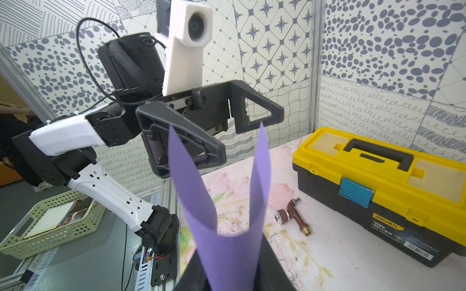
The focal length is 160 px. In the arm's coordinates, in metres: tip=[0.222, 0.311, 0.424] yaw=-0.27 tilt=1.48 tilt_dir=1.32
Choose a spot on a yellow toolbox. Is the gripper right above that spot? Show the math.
Yellow toolbox: pixel (378, 181)
Going straight down, the gripper lands: below the picture
Error right in the picture ≈ 0.295 m
Error up in the picture ≈ 0.214 m
Picture right, in the arm's axes = (cos(yaw), sin(yaw)) = (cos(-0.27), sin(-0.27)) = (0.964, -0.267)
Picture up, in the arm's axes = (-sin(yaw), cos(yaw)) = (0.267, 0.964)
Move = error right * picture right + error up * picture up = 0.295 * (0.964, -0.267) + 0.214 * (0.267, 0.964) = (0.342, 0.128) m
New position = tip + move = (0.222, 0.311) + (0.342, 0.128) = (0.564, 0.439) m
Distance to move = sqrt(0.342^2 + 0.128^2) = 0.365 m
Lined up (within 0.02 m)? 0.365 >= 0.02, so no
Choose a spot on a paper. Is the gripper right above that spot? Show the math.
Paper: pixel (227, 239)
Going straight down, the gripper lands: below the picture
Error right in the picture ≈ 0.007 m
Error up in the picture ≈ -0.027 m, ignoring height (the point only appears above the landing spot because of the viewpoint)
Picture right, in the arm's axes = (cos(yaw), sin(yaw)) = (cos(-0.27), sin(-0.27)) = (0.964, -0.267)
Picture up, in the arm's axes = (-sin(yaw), cos(yaw)) = (0.267, 0.964)
Move = error right * picture right + error up * picture up = 0.007 * (0.964, -0.267) + (-0.027) * (0.267, 0.964) = (0.000, -0.028) m
New position = tip + move = (0.222, 0.311) + (0.000, -0.028) = (0.222, 0.283) m
Distance to move = sqrt(0.000^2 + (-0.028)^2) = 0.028 m
Lined up (within 0.02 m)? 0.028 >= 0.02, so no
